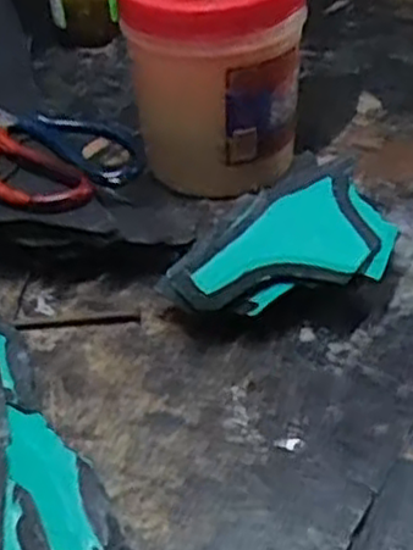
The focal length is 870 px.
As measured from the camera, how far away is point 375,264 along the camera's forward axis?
1.615 feet

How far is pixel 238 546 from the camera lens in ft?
1.280

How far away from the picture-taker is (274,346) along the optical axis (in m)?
0.491

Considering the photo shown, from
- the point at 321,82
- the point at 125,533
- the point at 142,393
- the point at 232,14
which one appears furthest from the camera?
the point at 321,82

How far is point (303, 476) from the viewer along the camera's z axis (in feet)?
1.377

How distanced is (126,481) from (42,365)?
0.099 metres

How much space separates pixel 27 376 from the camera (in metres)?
0.480

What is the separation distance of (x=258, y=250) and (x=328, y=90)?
11.26 inches

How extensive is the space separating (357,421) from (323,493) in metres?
0.048

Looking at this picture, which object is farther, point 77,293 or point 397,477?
point 77,293

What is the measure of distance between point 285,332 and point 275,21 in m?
0.192

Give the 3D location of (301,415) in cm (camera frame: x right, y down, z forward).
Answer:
(5.0, 7.4, 45.0)

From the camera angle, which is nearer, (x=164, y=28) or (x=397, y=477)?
(x=397, y=477)

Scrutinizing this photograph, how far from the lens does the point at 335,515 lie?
1.305 ft

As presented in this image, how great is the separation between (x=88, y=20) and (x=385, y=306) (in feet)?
1.425

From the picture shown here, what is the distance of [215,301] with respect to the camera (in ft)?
1.581

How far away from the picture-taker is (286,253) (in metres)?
0.492

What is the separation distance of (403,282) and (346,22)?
1.226 ft

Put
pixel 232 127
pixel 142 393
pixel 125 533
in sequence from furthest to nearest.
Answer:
1. pixel 232 127
2. pixel 142 393
3. pixel 125 533

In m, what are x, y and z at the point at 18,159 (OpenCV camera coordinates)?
(-0.123, -0.076, 0.582)

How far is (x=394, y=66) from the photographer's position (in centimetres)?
76.3

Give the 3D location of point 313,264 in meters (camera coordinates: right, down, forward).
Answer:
(0.060, -0.006, 0.490)
